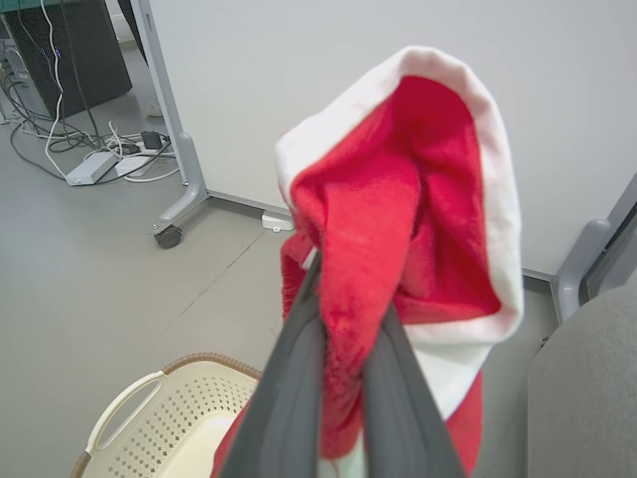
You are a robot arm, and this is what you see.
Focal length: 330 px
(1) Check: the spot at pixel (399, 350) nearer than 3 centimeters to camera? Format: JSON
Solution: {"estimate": false}
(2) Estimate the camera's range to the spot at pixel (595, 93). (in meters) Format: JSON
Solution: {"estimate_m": 0.452}
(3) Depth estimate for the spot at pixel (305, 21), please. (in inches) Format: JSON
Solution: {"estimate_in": 22.6}
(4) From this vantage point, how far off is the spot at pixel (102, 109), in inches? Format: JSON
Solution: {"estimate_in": 69.7}
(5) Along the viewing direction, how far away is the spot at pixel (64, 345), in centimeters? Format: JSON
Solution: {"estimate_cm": 68.1}
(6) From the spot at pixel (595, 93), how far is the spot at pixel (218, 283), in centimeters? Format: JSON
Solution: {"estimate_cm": 81.6}
